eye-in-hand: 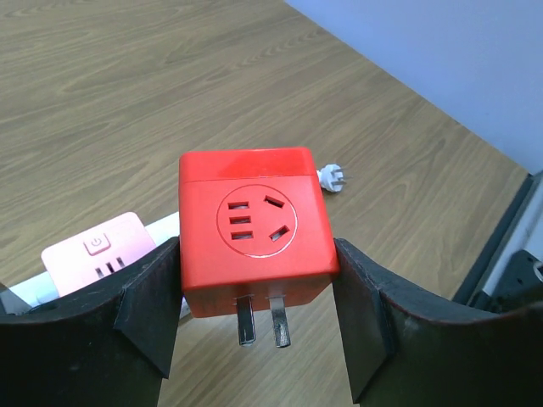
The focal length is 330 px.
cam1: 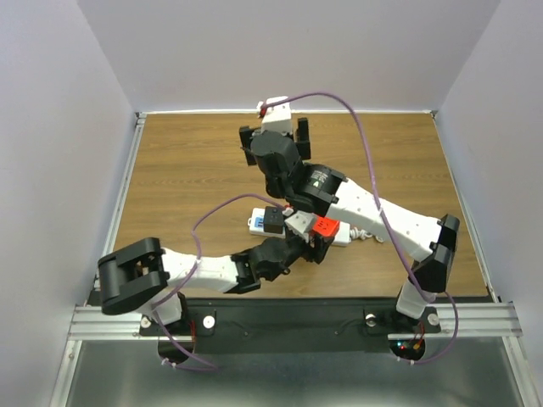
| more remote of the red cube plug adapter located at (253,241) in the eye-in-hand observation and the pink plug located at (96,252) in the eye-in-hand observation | the pink plug |
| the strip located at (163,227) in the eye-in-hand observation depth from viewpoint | 11.3 in |
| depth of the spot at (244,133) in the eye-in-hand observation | 16.1 in |
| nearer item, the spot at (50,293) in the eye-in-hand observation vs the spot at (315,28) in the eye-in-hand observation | the spot at (50,293) in the eye-in-hand observation |
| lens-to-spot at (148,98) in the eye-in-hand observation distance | 16.1 in |
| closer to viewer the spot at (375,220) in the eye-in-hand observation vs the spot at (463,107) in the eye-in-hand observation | the spot at (375,220) in the eye-in-hand observation |
